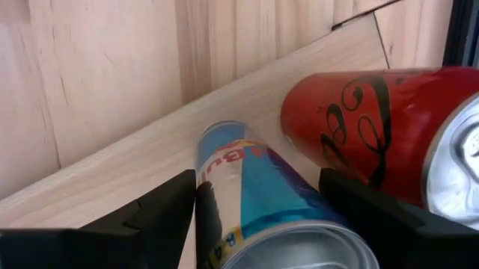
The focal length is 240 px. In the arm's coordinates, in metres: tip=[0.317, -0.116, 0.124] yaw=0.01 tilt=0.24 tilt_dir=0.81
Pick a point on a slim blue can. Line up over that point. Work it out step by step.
Slim blue can: pixel (262, 199)
Spot straight below the gripper: (261, 177)
Gap right in the picture ≈ -0.009 m
Gap up in the picture ≈ 0.006 m (measured parallel to the ground, though from here the point appears below the landing spot)
Picture right, in the arm's axes = (cos(yaw), sin(yaw)) = (cos(0.01), sin(0.01)) = (1.000, 0.010)
Picture up, in the arm's axes = (-sin(yaw), cos(yaw)) = (-0.010, 1.000)
Move = gap right * picture right + gap up * picture up = -0.009 * (1.000, 0.010) + 0.006 * (-0.010, 1.000) = (-0.009, 0.006) m
New position = tip + move = (0.317, -0.116) + (-0.009, 0.006) = (0.308, -0.110) m
Distance to move = sqrt((-0.009)^2 + 0.006^2) = 0.011 m
Lined up before moving (within 0.02 m)? 0.011 < 0.02, so yes
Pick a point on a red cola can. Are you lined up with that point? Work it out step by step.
Red cola can: pixel (367, 134)
Spot straight below the gripper: (261, 177)
Gap right in the picture ≈ 0.039 m
Gap up in the picture ≈ 0.022 m
Picture right, in the arm's axes = (cos(yaw), sin(yaw)) = (cos(0.01), sin(0.01)) = (1.000, 0.010)
Picture up, in the arm's axes = (-sin(yaw), cos(yaw)) = (-0.010, 1.000)
Move = gap right * picture right + gap up * picture up = 0.039 * (1.000, 0.010) + 0.022 * (-0.010, 1.000) = (0.039, 0.022) m
New position = tip + move = (0.317, -0.116) + (0.039, 0.022) = (0.356, -0.094) m
Distance to move = sqrt(0.039^2 + 0.022^2) = 0.045 m
Lined up (within 0.02 m)? 0.045 >= 0.02, so no
